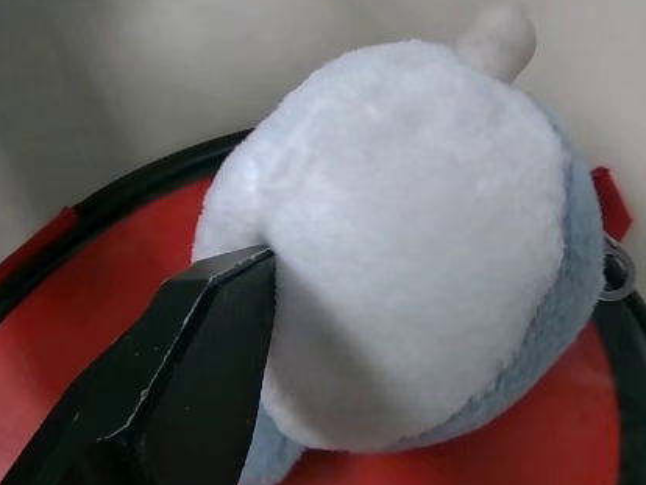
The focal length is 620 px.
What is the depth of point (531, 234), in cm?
9.7
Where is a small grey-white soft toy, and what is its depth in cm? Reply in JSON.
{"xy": [423, 201], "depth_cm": 9.3}
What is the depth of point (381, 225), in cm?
9.1
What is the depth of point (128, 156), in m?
0.183
